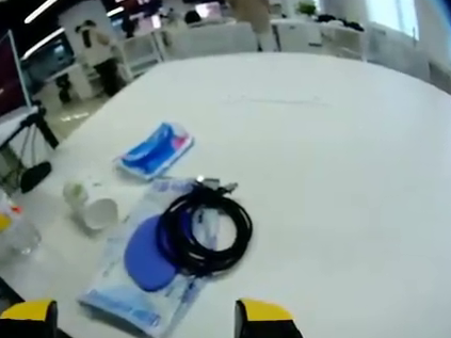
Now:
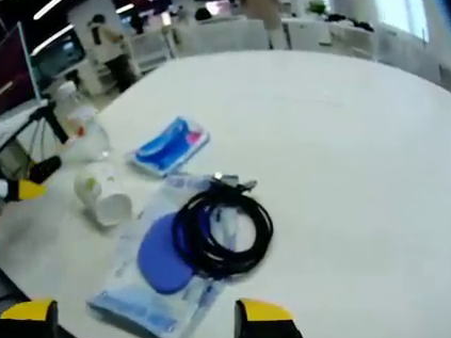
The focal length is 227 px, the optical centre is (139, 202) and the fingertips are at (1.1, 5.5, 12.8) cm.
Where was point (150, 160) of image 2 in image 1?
[137, 164]
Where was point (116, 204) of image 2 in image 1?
[103, 209]
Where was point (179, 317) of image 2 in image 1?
[163, 312]
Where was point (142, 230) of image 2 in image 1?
[128, 233]
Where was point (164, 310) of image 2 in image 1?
[149, 307]
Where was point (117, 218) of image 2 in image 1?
[104, 221]
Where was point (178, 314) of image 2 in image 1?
[162, 309]
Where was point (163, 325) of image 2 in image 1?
[148, 320]
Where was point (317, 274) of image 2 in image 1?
[297, 271]
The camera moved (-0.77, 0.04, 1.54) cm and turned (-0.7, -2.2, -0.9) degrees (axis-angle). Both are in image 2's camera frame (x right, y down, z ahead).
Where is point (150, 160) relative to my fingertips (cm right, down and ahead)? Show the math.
Match in image 1: (137, 164)
Lens distortion: small
With the camera's turn undone = (137, 164) rotated by (0.7, 2.2, 0.9) degrees = (146, 161)
Shift in x = 146 − 150 = -4 px, too small to triangulate
Depth by eye ≈ 36.5 cm
Right of the camera ≈ 1.9 cm
Down from the camera ≈ -6.9 cm
From the fingertips = (right, down, depth) − fingertips = (1.9, -6.9, 36.5) − (1.1, 5.5, 12.8) = (0.8, -12.4, 23.7) cm
Between the fingers? no
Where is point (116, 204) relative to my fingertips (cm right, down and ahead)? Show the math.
Match in image 1: (103, 209)
Lens distortion: small
With the camera's turn undone = (103, 209) rotated by (0.7, 2.2, 0.9) degrees = (112, 206)
Shift in x = 112 − 116 = -4 px, too small to triangulate
Depth by eye ≈ 29.6 cm
Right of the camera = (x − centre x) × depth ÷ focal length = (116 − 139) × 29.6 ÷ 227 = -3.0 cm
Down from the camera = (y − centre y) × depth ÷ focal length = (204 − 202) × 29.6 ÷ 227 = 0.3 cm
From the fingertips = (right, down, depth) − fingertips = (-3.0, 0.3, 29.6) − (1.1, 5.5, 12.8) = (-4.1, -5.2, 16.8) cm
Between the fingers? no
